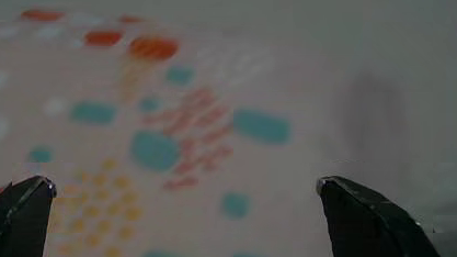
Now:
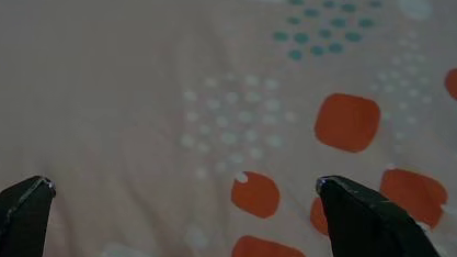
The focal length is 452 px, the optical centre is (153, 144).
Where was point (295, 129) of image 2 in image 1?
out of view
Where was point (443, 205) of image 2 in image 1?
out of view
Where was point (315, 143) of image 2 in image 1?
out of view
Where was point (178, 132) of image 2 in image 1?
out of view
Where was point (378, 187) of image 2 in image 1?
out of view
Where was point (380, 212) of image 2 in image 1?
on the gripper
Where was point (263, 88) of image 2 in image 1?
out of view
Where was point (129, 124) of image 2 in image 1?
out of view
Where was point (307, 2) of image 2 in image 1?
out of view
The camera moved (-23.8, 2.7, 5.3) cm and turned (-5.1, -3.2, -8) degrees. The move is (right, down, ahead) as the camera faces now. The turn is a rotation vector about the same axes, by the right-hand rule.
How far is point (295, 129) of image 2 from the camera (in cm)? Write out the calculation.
Same point in image 1: out of view, so can't triangulate
Estimated depth ≈ 24.4 cm
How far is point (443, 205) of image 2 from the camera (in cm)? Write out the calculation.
Same point in image 1: out of view, so can't triangulate
Estimated depth ≈ 21.8 cm
